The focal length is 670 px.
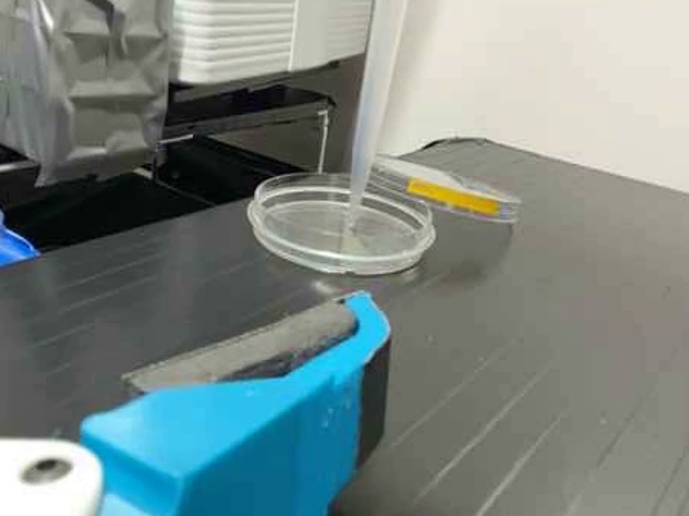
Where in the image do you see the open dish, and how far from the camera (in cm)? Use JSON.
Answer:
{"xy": [268, 225], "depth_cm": 33.1}

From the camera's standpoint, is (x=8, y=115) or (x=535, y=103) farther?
(x=535, y=103)

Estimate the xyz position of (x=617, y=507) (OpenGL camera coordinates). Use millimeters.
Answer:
(73, -67, -192)

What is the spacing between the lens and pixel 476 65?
2.247 feet

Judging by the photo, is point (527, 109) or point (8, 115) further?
point (527, 109)

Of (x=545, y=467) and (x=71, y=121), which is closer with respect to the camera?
(x=545, y=467)

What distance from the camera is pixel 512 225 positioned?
390 millimetres

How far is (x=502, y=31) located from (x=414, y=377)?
520 mm

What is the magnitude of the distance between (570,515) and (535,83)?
0.546 metres

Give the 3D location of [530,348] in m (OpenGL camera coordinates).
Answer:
(0.071, -0.034, -0.266)

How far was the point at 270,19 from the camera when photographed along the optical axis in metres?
0.495

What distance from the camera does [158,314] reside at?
251 mm

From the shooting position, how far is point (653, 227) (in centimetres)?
42.2

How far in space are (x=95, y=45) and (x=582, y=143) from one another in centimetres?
46.4

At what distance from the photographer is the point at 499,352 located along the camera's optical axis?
0.259 metres

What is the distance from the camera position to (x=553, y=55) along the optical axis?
2.120ft

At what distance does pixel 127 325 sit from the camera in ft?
0.792

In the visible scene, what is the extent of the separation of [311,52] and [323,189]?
23.7 centimetres
